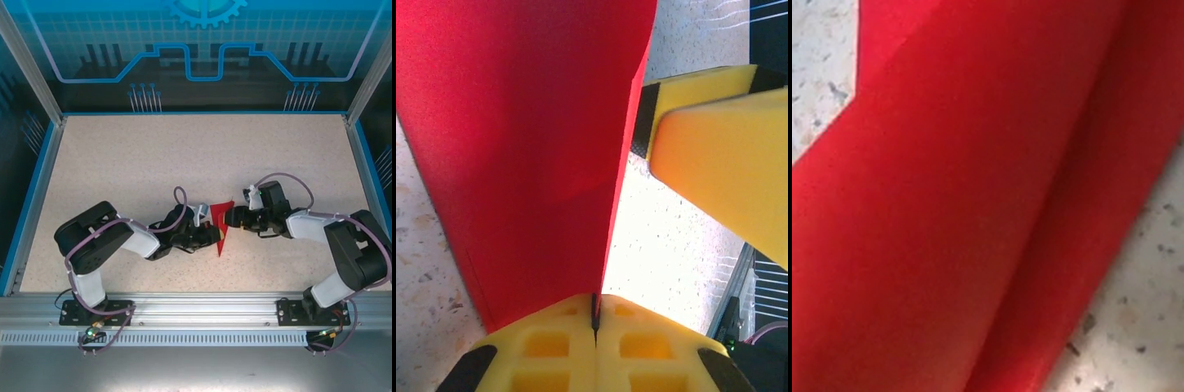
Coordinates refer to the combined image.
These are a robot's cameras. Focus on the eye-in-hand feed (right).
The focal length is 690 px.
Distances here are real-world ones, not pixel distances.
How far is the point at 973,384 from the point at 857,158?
4.5 cm

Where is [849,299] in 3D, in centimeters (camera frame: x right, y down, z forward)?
(-1.8, 1.4, 8.9)

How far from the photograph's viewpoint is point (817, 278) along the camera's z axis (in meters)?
0.09

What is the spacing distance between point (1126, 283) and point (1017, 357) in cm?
2.1

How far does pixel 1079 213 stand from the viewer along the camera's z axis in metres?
0.10

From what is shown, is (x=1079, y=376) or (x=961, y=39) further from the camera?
(x=1079, y=376)

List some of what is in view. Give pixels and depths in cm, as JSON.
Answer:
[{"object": "folded paper", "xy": [1000, 208], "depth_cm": 9.0}]

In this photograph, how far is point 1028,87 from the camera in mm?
87

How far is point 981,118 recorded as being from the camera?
0.281ft

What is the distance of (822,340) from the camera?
0.09 metres

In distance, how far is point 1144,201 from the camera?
104mm

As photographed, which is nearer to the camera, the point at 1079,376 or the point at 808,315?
the point at 808,315

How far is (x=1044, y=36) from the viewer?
0.09 meters

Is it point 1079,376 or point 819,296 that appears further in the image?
point 1079,376

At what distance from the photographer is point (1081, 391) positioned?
112mm

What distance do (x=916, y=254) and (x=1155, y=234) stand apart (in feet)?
0.12

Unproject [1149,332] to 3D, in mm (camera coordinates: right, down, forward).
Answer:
(24, 20, 105)

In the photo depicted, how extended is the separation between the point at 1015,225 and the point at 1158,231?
2.4 centimetres
